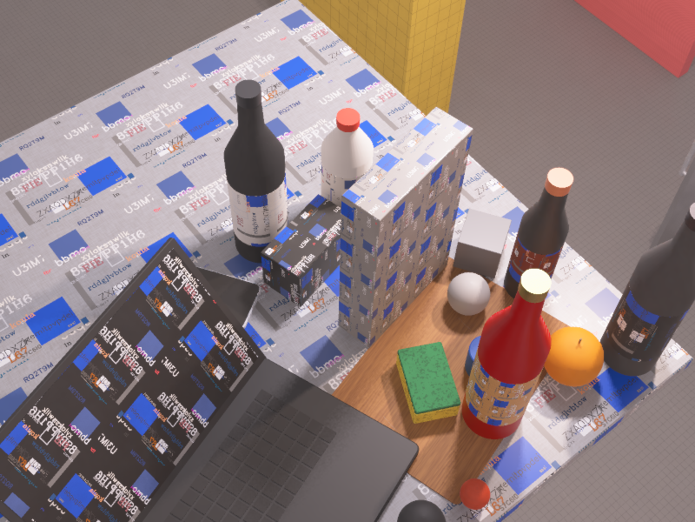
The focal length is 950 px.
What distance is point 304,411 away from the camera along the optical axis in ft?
3.857

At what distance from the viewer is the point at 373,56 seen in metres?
2.442

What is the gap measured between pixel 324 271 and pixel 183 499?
0.353 meters

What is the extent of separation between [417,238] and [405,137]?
0.440 ft

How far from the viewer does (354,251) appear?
109.3cm

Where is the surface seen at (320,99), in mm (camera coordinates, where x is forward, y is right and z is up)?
(1491, -43, 253)

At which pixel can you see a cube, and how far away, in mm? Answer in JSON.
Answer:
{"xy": [481, 243], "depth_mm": 1265}

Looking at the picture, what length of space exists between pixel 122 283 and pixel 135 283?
0.230 m

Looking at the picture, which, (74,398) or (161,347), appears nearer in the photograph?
(74,398)

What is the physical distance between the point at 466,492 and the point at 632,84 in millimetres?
1909

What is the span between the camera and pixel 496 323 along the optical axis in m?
1.018

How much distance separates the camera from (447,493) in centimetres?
113.2

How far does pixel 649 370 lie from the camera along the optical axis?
4.028 feet

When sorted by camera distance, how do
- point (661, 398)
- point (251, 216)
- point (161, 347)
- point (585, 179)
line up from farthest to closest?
point (585, 179) > point (661, 398) > point (251, 216) > point (161, 347)

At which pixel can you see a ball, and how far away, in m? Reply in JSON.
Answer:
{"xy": [474, 493], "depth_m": 1.097}

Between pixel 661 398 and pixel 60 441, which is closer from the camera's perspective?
pixel 60 441

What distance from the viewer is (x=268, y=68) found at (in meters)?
1.527

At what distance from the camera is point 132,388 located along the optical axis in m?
1.075

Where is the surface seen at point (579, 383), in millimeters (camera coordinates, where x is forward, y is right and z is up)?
(1179, 288, -152)
